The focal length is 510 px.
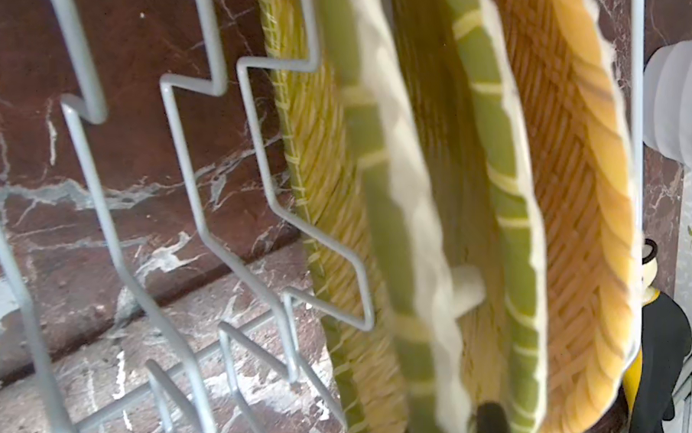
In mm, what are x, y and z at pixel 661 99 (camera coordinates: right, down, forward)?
(266, -91, 383)

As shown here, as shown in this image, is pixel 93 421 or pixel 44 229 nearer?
pixel 44 229

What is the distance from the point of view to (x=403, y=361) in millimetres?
59

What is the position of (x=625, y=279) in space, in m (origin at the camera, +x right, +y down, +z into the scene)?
(0.056, 0.012, 0.096)

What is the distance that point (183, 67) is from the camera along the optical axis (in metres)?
0.206

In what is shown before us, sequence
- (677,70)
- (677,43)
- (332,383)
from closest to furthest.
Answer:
(332,383)
(677,70)
(677,43)

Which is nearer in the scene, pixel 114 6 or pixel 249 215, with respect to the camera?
pixel 114 6

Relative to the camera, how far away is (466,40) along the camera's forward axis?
6.9 centimetres

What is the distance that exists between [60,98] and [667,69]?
1.365ft

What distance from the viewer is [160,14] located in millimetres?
197

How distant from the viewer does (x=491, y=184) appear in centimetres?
7.4

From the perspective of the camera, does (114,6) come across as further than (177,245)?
No

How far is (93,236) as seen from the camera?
0.682ft

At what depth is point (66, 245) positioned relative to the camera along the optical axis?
0.204 meters

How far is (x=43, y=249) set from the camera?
20.1 cm

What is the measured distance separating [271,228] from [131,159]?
2.48 inches

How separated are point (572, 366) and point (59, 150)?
0.173m

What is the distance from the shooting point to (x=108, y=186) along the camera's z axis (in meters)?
0.205

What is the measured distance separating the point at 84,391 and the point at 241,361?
0.058m

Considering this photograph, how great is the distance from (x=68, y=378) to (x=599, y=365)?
186 millimetres

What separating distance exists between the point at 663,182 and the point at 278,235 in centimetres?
42.0

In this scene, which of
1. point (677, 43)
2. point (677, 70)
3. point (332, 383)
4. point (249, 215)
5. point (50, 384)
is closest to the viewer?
point (50, 384)

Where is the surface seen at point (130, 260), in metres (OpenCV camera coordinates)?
(-0.076, 0.013, 0.217)
